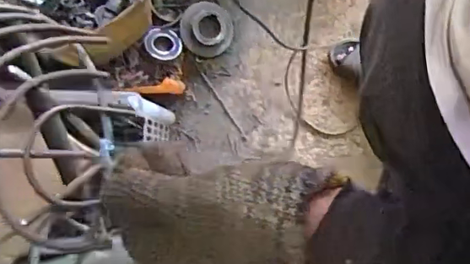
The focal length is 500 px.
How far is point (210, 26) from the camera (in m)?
1.224
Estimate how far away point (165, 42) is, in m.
1.228
